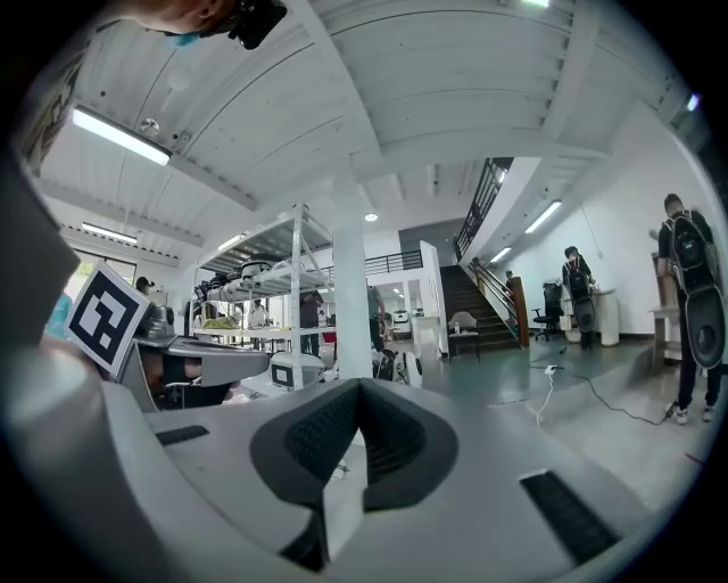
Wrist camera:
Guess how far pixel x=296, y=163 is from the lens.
154 centimetres.
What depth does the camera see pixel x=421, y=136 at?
133 centimetres.
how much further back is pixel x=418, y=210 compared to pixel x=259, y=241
510 centimetres.
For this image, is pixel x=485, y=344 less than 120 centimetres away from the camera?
No.
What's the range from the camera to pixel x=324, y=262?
633 centimetres.
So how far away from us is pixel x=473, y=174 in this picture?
463 centimetres.
